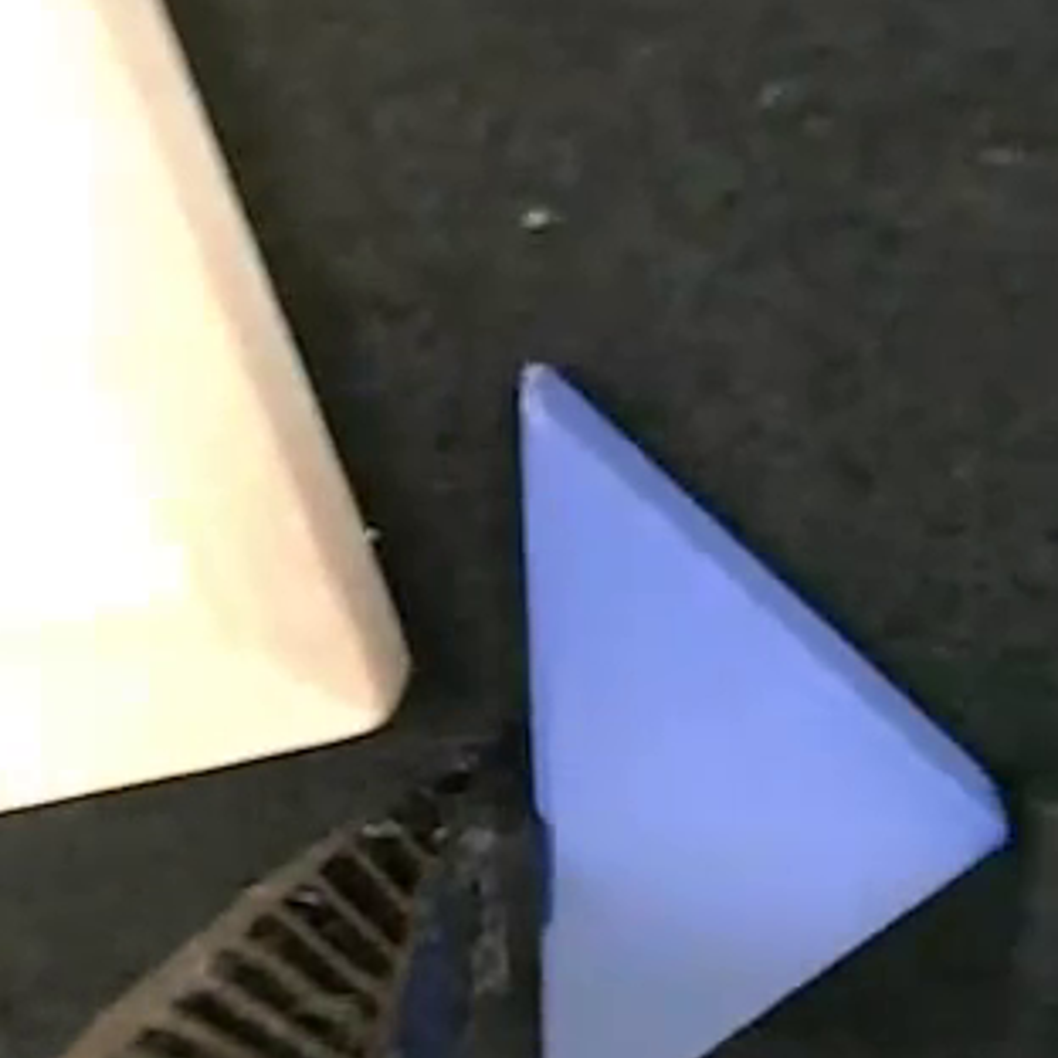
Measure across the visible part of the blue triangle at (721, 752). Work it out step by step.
Real size ≈ 3.5 cm
Edges: (532, 760), (952, 743)
Size in pixels = √((952 - 532)² + (760 - 743)²) = 420 px
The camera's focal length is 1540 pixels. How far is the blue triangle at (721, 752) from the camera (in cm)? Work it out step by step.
Distance = focal length × real size / size in pixels = 1540 × 3.5 / 420 = 12.8 cm
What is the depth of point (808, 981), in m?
0.139
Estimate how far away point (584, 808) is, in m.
0.125
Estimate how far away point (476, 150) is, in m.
0.108
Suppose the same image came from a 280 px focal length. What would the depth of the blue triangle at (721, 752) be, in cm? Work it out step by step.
Distance = focal length × real size / size in pixels = 280 × 3.5 / 420 = 2.3 cm
